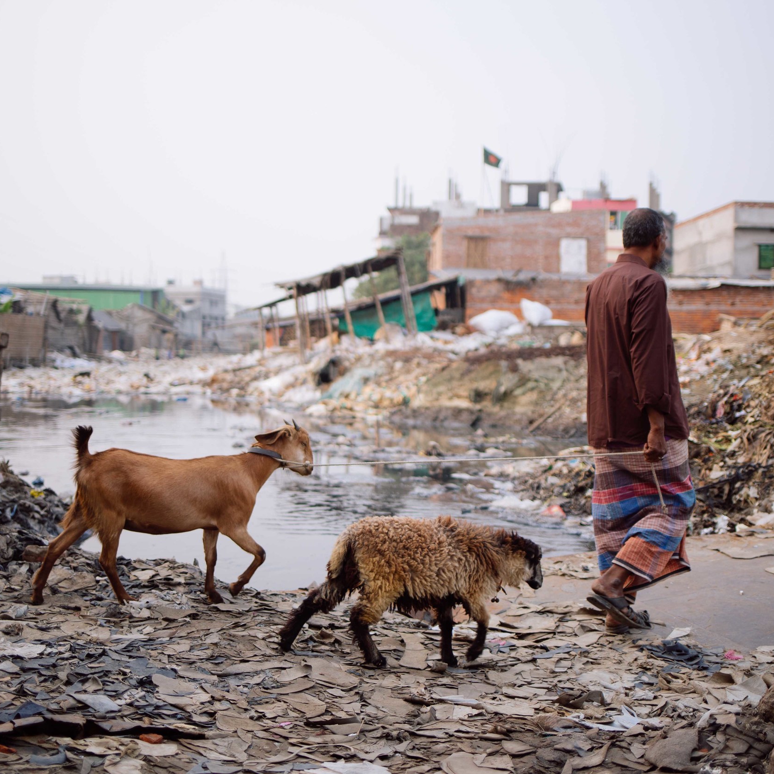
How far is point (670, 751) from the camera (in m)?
2.646
